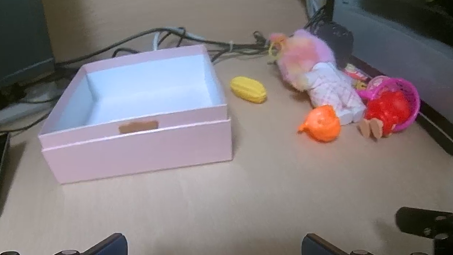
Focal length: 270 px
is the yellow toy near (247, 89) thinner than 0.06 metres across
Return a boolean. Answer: true
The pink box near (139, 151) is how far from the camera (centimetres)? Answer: 26.2
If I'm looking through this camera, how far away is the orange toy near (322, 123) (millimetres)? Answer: 295
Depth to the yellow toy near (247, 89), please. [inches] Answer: 14.6
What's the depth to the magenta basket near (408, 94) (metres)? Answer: 0.302
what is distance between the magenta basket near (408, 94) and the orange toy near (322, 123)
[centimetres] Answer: 15.8
